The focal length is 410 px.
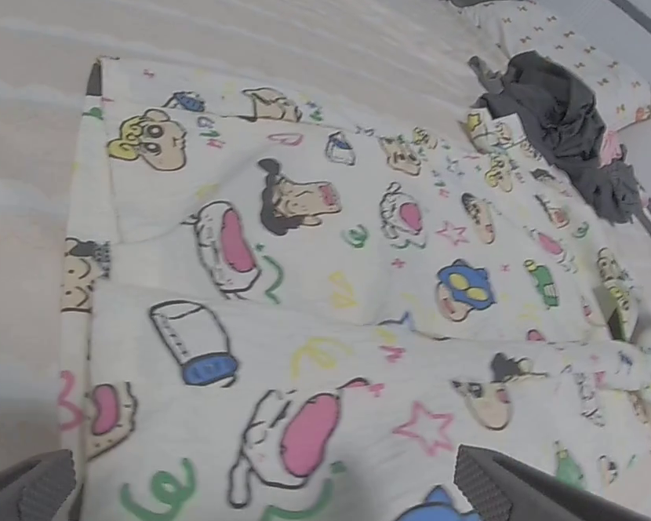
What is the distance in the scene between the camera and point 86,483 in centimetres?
9.6

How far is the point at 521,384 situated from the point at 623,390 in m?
0.172

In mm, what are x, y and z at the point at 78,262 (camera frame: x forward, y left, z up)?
(133, 91, -1)

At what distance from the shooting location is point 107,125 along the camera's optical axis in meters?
0.179

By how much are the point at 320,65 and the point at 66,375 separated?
34.6 centimetres

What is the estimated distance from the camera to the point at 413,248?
247 millimetres

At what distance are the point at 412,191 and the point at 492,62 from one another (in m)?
0.850

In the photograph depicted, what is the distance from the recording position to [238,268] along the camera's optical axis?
0.557ft

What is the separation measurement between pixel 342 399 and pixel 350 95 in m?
0.284

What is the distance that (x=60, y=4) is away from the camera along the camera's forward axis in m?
0.222

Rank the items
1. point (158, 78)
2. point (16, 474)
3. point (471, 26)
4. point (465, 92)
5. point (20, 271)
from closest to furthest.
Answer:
point (16, 474)
point (20, 271)
point (158, 78)
point (465, 92)
point (471, 26)

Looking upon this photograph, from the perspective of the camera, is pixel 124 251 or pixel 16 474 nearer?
pixel 16 474

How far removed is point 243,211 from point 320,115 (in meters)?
0.122

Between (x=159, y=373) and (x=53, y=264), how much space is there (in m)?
0.058

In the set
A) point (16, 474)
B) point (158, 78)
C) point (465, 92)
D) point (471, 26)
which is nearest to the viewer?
point (16, 474)

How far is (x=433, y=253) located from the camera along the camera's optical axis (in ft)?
0.844

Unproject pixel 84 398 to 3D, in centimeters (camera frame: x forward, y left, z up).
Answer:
(11.0, 7.4, -4.4)

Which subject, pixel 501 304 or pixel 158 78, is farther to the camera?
pixel 501 304

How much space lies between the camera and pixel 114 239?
0.479 feet

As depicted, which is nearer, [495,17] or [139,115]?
[139,115]

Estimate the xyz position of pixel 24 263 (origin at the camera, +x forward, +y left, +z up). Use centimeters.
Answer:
(12.3, 10.8, -0.1)

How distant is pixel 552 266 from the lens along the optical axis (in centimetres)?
35.5

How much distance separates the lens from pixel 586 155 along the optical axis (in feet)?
2.043
